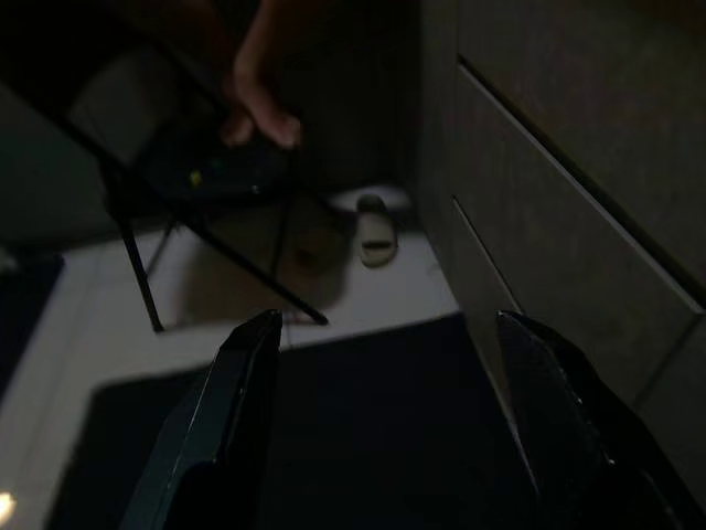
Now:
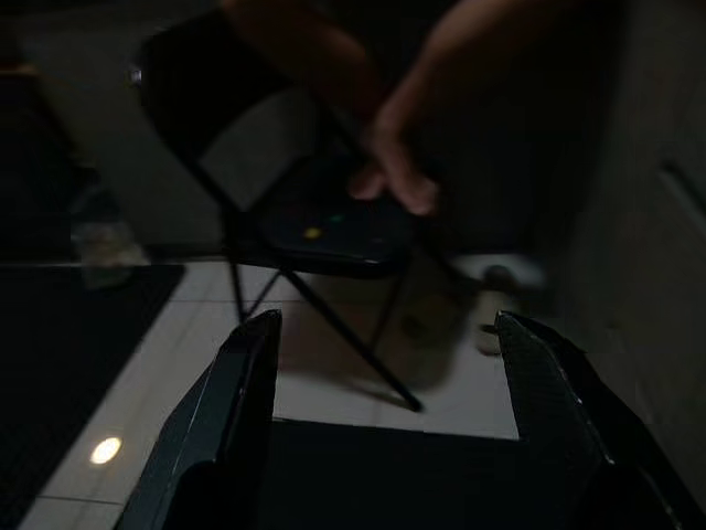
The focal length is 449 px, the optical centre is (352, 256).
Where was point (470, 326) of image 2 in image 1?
[354, 248]
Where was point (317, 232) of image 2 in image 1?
[200, 175]
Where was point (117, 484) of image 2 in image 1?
[43, 466]
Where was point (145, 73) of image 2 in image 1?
out of view
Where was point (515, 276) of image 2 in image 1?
[383, 202]
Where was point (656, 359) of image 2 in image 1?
[481, 205]
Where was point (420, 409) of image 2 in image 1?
[328, 322]
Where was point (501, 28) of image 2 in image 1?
out of view
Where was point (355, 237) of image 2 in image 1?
[236, 175]
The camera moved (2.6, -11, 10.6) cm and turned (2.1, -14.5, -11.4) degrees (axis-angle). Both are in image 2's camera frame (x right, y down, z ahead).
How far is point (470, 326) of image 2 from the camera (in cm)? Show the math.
Match in image 1: (354, 248)
Lens distortion: small
Without the rotation = (354, 248) rotated by (-2.1, 14.5, 11.4) degrees = (469, 277)
Shift in y = 277 − 326 = -49 px
Pixels from centre = 277 − 256 = 21 px
Depth = (focal length × move down − pixels from centre × move ahead) ÷ shift = (449 × (-11) − 21 × 10.6) ÷ (-49) = (-4939 − 222.6) ÷ (-49) = -5161.6 ÷ (-49) = 105.3 cm
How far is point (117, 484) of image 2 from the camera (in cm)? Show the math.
Match in image 1: (43, 466)
Lens distortion: small
Without the rotation = (43, 466) rotated by (-2.1, 14.5, 11.4) degrees = (154, 409)
Shift in y = 409 − 484 = -75 px
Pixels from centre = 409 − 256 = 153 px
Depth = (focal length × move down − pixels from centre × move ahead) ÷ shift = (449 × (-11) − 153 × 10.6) ÷ (-75) = (-4939 − 1621.8) ÷ (-75) = -6560.8 ÷ (-75) = 87.5 cm
